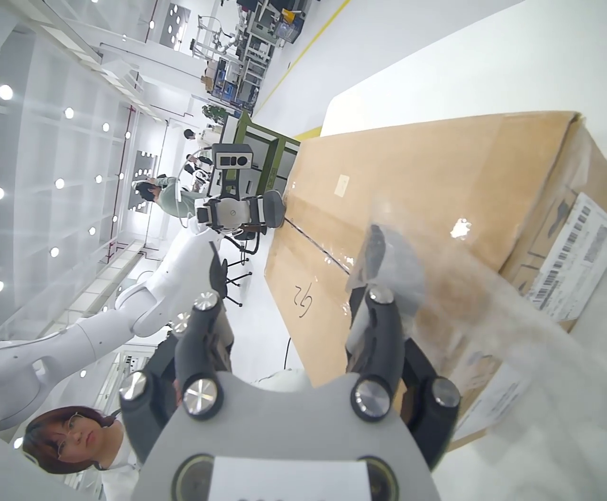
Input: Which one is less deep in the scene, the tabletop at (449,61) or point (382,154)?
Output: Point (382,154) is closer.
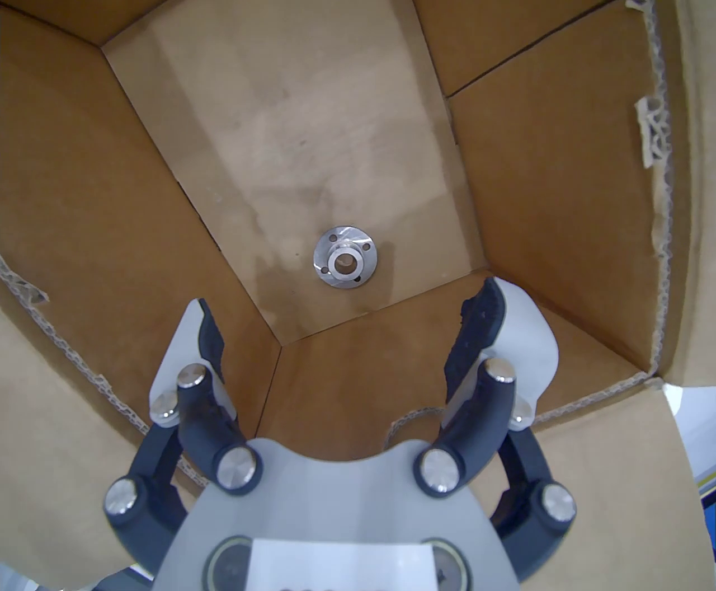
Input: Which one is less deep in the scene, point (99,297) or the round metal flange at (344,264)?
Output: Point (99,297) is closer.
